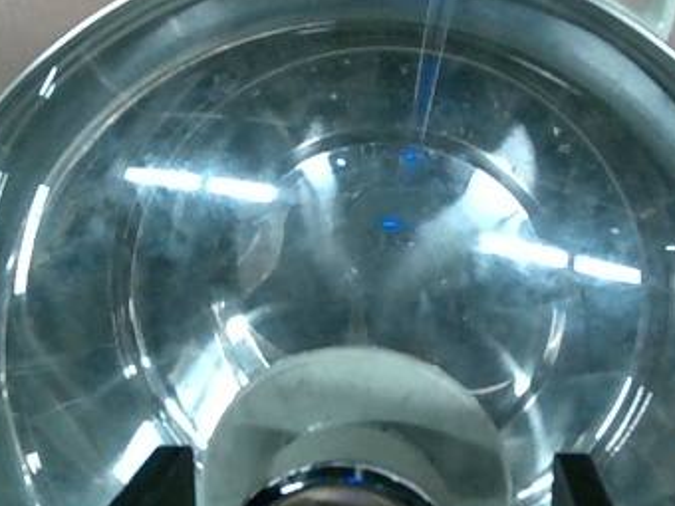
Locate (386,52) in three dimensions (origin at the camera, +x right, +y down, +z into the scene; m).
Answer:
(0.012, -0.051, 0.194)

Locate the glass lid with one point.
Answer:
(376, 229)

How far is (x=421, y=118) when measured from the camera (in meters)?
0.21

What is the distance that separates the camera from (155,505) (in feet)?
0.46

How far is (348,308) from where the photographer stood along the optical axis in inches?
8.79

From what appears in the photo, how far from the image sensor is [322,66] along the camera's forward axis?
0.20 meters

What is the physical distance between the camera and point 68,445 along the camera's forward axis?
0.758 ft

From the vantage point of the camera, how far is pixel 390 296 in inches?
8.62

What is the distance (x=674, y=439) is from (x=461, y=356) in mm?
63

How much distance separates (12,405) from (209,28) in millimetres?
119

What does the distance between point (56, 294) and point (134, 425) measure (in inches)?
1.74

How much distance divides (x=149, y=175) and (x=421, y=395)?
100 millimetres

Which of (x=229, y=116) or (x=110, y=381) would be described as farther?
(x=110, y=381)

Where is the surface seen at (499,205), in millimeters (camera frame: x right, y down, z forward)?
(44, -13, 206)

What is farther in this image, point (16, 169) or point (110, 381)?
point (110, 381)

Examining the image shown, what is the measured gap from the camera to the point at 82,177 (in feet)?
0.68

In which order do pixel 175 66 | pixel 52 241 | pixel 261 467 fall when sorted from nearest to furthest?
pixel 261 467
pixel 175 66
pixel 52 241

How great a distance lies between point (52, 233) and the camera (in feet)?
0.70
